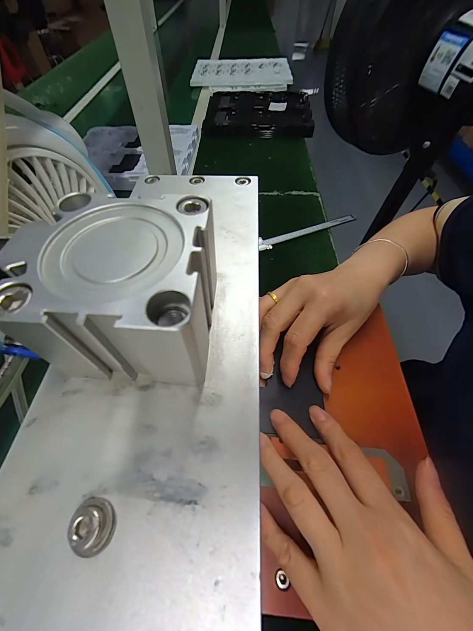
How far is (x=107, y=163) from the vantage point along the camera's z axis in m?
0.595

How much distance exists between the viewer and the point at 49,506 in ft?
0.234

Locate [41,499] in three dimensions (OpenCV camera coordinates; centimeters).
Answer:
(-5.7, 5.3, 7.2)

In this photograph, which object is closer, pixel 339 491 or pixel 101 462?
pixel 101 462

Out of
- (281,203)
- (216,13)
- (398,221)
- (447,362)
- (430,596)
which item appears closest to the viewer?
(430,596)

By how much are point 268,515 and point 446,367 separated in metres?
0.210

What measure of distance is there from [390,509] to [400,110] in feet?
2.062

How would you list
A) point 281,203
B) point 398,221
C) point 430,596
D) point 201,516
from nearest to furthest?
point 201,516, point 430,596, point 398,221, point 281,203

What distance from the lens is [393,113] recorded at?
0.486 meters

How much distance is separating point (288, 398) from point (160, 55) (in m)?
2.242

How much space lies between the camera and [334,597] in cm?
13.4

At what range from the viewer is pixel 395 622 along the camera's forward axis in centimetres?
12.1

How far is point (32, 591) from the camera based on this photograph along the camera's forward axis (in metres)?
0.063

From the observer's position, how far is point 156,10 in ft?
4.733

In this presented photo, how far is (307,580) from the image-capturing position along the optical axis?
0.143m

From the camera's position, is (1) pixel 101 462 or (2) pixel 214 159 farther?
(2) pixel 214 159

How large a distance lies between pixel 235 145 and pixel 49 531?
80.7cm

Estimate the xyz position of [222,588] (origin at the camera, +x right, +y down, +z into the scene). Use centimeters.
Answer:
(-0.4, 6.6, 6.5)

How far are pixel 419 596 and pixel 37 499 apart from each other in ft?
0.541

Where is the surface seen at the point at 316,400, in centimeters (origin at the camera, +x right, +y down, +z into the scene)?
(6.5, 6.9, 21.9)

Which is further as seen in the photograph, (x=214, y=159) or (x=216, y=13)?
(x=216, y=13)

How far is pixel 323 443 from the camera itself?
7.74 inches

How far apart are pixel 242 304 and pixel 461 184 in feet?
6.484
